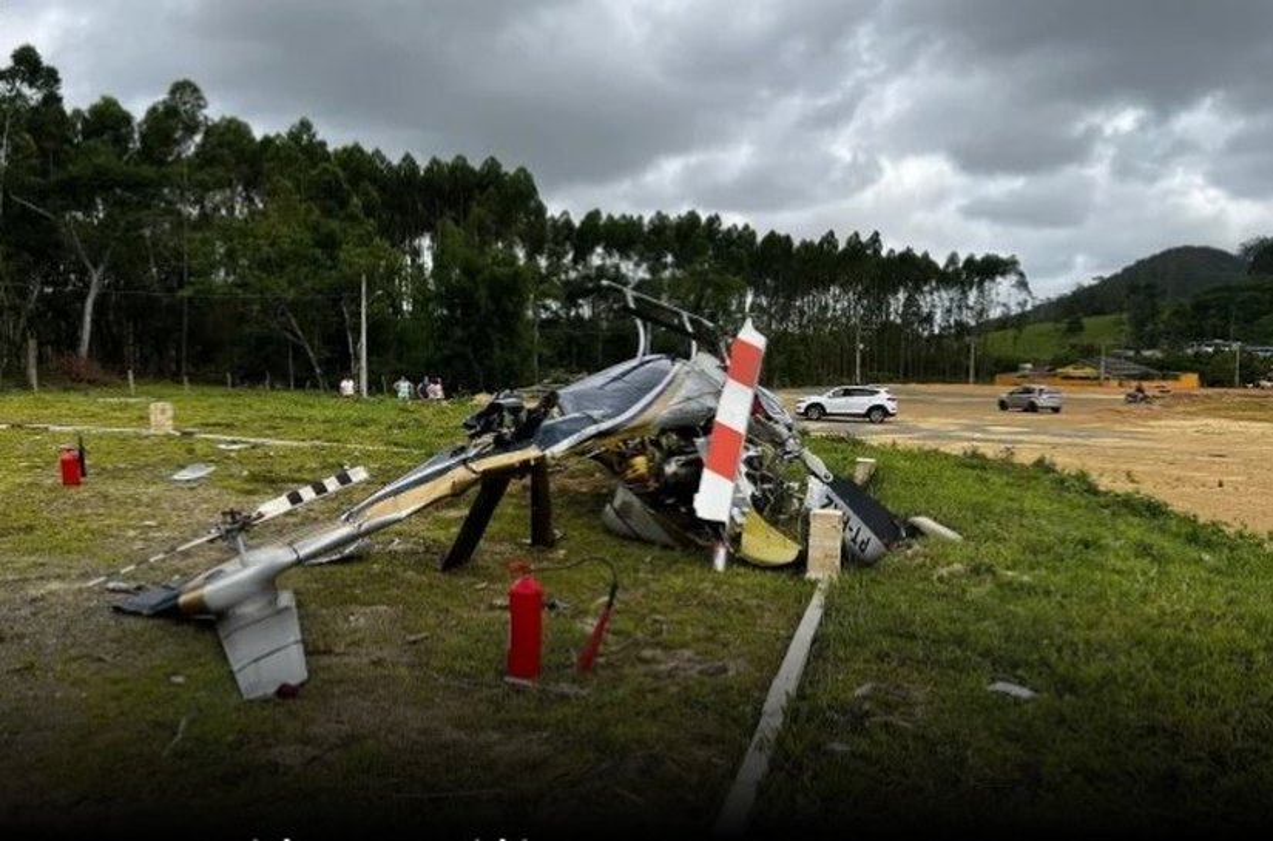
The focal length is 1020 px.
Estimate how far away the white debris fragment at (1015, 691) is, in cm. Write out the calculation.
Opposite edges: (988, 684), (1036, 696)
True span ≈ 24.7 cm
Apparent span = √((1036 − 988)² + (696 − 684)²) = 49 px
Distance from the camera = focal length × true span / apparent span = 1020 × 24.7 / 49 = 514.2 cm
